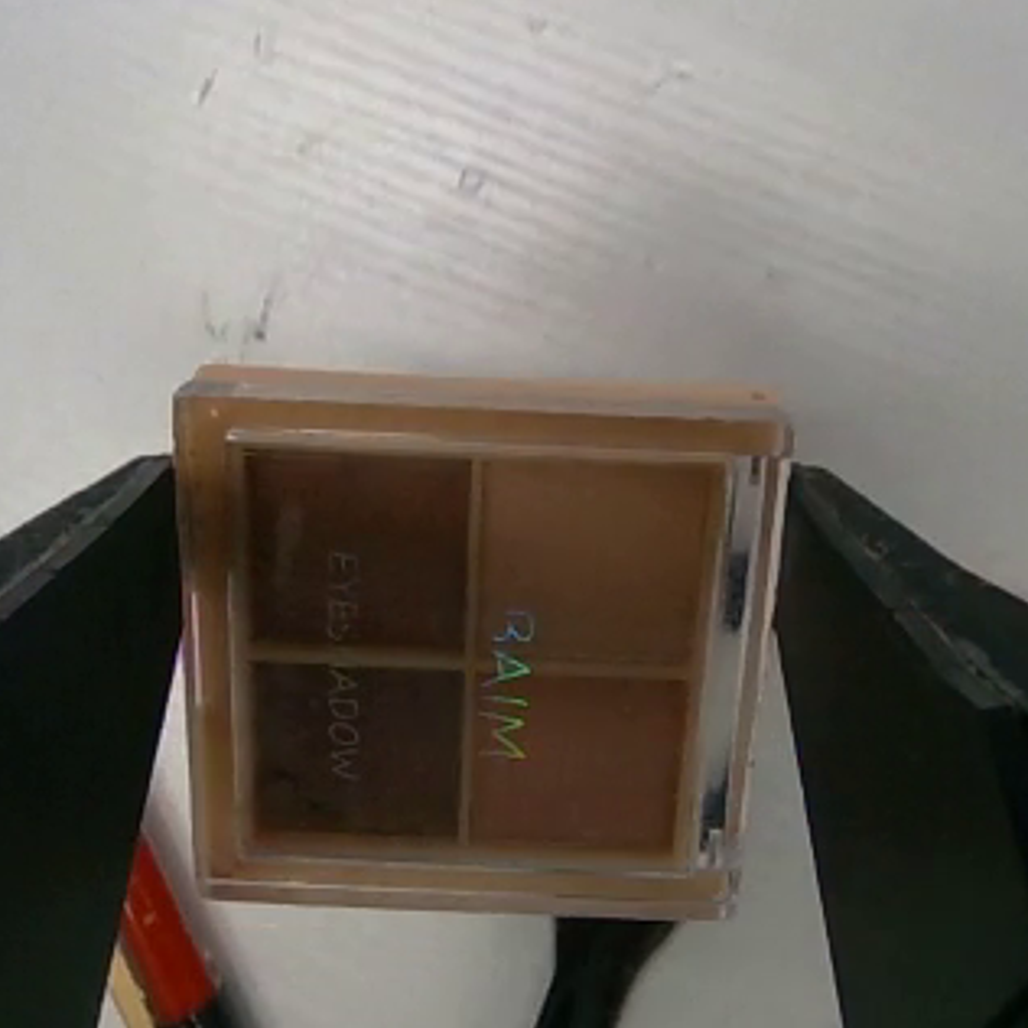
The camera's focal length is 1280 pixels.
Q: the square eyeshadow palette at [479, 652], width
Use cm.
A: I'd say 6.6 cm.
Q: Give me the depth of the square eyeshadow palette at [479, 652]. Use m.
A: The square eyeshadow palette at [479, 652] sits about 0.143 m away.
